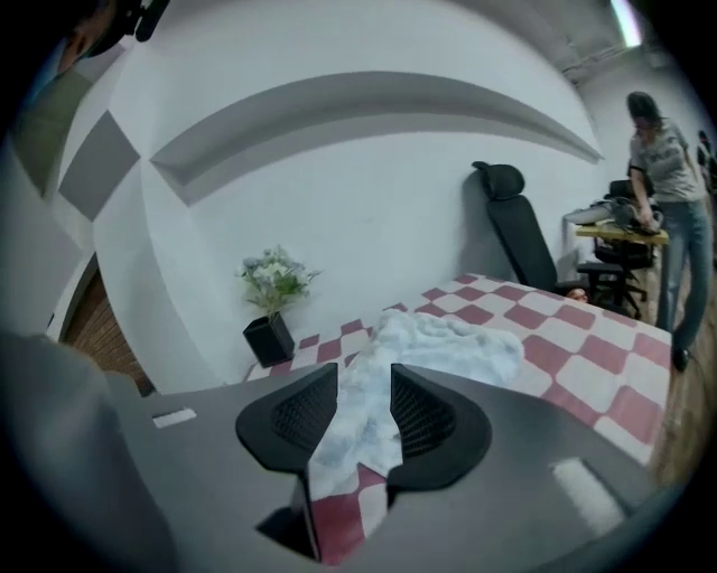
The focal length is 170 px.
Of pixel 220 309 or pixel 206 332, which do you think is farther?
pixel 220 309

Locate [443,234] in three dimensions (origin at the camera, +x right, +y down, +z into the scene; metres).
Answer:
(0.308, -0.177, 0.588)

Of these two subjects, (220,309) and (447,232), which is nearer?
(220,309)

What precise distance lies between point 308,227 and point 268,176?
0.718ft

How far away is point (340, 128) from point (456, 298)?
663 millimetres

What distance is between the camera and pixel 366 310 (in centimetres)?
57.9

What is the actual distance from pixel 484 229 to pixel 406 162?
1.427 ft

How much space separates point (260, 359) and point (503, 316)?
592 millimetres

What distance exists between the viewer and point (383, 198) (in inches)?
20.78

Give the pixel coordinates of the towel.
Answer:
(437, 336)

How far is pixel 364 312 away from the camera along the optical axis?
56.2cm

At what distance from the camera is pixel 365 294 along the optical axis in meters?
0.57

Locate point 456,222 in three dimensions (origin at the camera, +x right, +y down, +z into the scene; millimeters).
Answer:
(372, -232, 591)

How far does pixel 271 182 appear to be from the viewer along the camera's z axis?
455 millimetres

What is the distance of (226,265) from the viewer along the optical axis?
475 mm

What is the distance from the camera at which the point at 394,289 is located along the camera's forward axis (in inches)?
23.22

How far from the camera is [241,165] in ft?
1.38

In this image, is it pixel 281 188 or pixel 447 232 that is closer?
pixel 281 188
